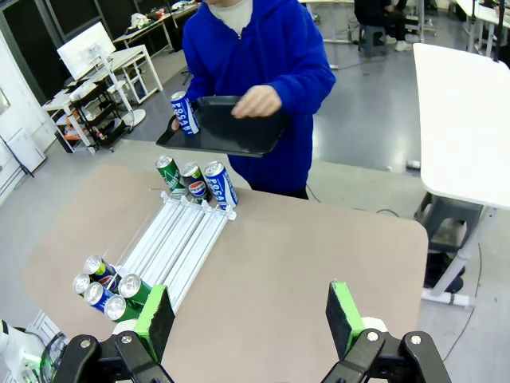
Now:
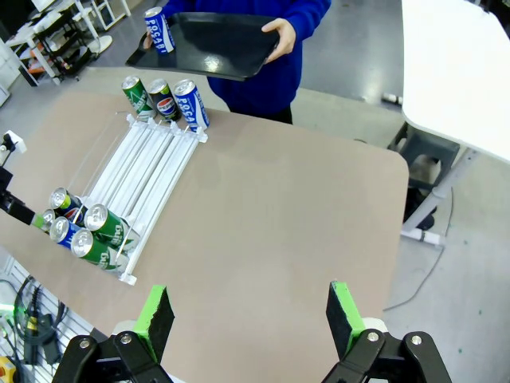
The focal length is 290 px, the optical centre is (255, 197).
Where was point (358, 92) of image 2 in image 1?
[383, 163]
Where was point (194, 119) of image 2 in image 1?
[223, 198]
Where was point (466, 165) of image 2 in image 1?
[488, 223]
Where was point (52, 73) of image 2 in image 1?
[88, 142]
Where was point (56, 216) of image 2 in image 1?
[91, 281]
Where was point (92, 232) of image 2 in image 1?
[125, 299]
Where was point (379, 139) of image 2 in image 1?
[405, 207]
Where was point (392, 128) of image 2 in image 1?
[418, 195]
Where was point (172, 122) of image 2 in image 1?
[203, 201]
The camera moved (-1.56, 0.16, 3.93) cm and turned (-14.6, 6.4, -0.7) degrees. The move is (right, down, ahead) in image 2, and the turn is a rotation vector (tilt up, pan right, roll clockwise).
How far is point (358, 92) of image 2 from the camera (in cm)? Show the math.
In image 1: (383, 163)
Lens distortion: too large to triangulate
Estimated depth ≈ 185.9 cm
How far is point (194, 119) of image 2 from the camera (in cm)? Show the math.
In image 1: (223, 198)
Lens distortion: small
Without the rotation = (223, 198) rotated by (14.6, -6.4, 0.7) degrees = (188, 121)
Shift in x = 188 − 194 = -6 px, too small to triangulate
Estimated depth ≈ 64.9 cm
